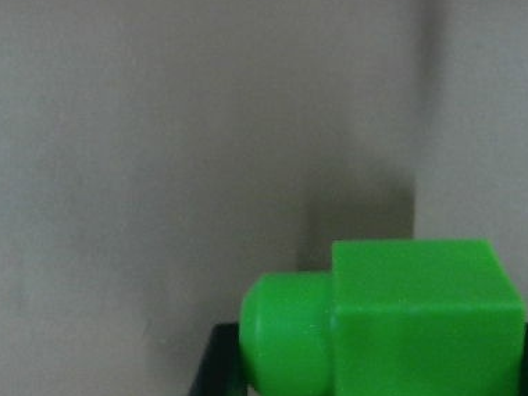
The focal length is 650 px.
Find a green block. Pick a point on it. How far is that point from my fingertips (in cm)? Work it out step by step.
Where the fingertips would meet: at (371, 356), depth ≈ 16.0 cm
Green block: at (386, 356), depth ≈ 12.6 cm
Forward = object depth - fingertip depth = 12.6 - 16.0 = -3.4 cm
Right of the fingertips ≈ 0.1 cm
Down from the fingertips ≈ -1.2 cm
Straight-line distance = √(forward² + right² + down²) = √((-3.4)² + 0.1² + (-1.2)²) = 3.6 cm
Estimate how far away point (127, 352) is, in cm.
17.7
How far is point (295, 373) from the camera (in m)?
0.134
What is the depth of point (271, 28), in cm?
15.7
